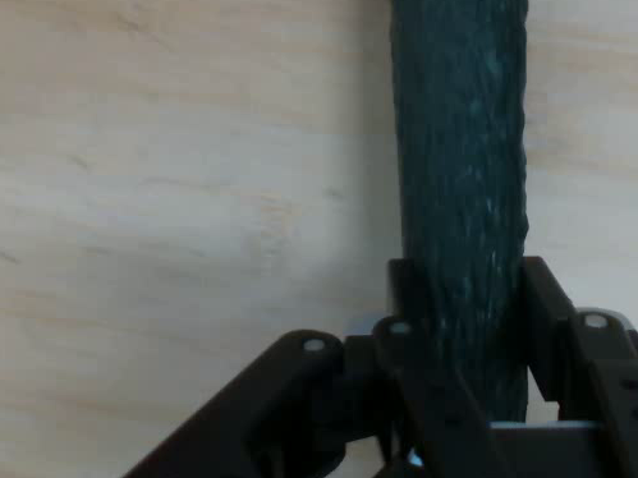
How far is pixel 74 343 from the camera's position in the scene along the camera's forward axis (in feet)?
0.83

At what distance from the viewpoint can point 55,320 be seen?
0.835ft

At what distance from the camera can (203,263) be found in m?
0.25

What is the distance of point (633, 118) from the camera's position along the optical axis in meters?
0.23

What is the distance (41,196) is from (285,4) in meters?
0.10

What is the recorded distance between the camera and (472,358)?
0.606 feet

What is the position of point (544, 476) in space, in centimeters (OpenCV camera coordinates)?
(3.1, 3.3, 10.9)

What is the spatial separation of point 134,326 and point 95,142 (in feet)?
0.20

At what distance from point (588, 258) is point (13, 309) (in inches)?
7.18

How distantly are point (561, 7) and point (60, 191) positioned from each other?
16.9 cm

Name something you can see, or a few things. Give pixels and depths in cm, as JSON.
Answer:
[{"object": "cucumber", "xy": [460, 141], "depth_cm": 18.2}, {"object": "board", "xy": [150, 164], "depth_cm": 25.2}]

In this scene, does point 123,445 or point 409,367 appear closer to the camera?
point 409,367

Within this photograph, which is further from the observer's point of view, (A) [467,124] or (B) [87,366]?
(B) [87,366]

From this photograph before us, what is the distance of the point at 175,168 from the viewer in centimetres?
25.0

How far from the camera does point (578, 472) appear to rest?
0.11 meters

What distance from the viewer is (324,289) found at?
24.4 cm

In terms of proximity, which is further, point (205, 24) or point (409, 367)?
point (205, 24)

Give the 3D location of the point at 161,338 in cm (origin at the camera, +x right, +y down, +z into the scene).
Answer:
(-5.0, 3.1, 24.9)
